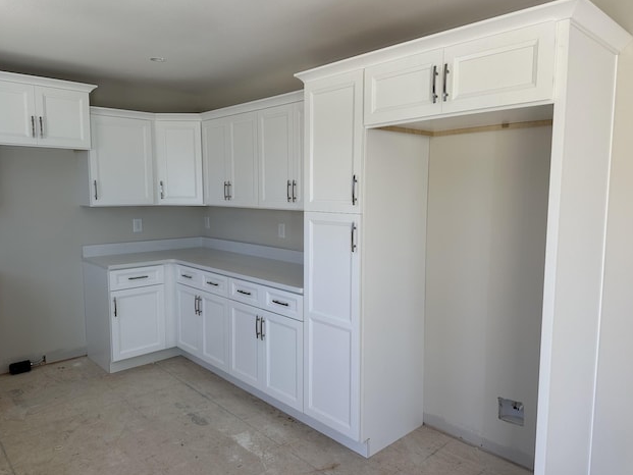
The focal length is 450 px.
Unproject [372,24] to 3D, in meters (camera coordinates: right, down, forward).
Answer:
(0.32, -1.23, 2.59)

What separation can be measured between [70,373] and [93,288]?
71 centimetres

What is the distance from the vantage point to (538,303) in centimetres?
237

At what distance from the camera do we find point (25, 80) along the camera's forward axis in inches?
126

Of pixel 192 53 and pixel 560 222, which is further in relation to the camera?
pixel 192 53

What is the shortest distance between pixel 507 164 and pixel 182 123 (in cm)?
280

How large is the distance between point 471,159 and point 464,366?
1233mm

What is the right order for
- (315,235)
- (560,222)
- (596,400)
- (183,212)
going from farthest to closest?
(183,212), (315,235), (596,400), (560,222)

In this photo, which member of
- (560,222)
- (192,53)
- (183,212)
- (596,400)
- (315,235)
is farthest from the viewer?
(183,212)

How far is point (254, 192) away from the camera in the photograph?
11.4ft

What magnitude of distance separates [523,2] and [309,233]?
5.40 ft

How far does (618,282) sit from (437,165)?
113cm

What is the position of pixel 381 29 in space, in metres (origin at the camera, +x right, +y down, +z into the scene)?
(0.39, -1.24, 2.65)

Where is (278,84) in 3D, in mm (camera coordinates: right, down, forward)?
(-320, -1299, 3788)

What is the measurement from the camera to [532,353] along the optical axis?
7.93 feet

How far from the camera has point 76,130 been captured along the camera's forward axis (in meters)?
3.49

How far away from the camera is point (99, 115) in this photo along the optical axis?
3.67 metres

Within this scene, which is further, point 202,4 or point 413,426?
point 413,426

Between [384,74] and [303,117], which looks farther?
[303,117]

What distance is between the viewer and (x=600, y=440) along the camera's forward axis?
212 cm

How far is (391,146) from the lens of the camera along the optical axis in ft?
8.19

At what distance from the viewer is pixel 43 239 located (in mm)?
3814

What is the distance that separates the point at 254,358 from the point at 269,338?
26cm
